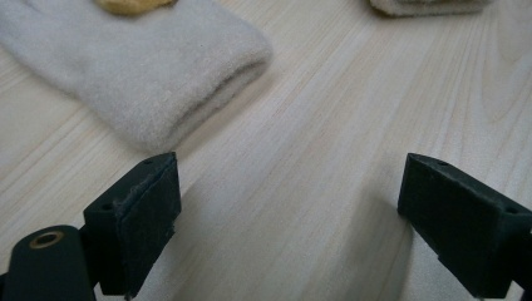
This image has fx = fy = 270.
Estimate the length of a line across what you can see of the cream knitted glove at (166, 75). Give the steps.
Real span ≈ 10.4 cm
Opposite edges: (42, 75), (257, 75)
Span in the image = 257 - 42 = 215 px
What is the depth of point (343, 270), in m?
0.093
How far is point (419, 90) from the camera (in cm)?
12.9
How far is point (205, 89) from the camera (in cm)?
10.8
